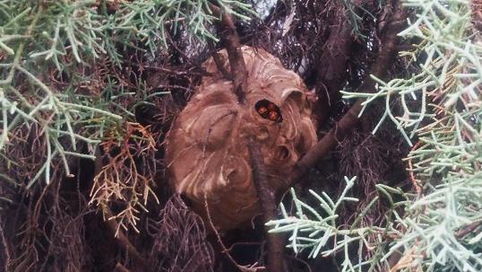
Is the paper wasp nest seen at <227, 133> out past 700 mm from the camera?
Yes.
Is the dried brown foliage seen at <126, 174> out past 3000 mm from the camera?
No.
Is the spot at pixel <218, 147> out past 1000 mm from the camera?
Yes.
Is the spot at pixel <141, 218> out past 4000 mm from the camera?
No.
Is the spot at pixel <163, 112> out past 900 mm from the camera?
Yes.
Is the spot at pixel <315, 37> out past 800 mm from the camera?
Yes.
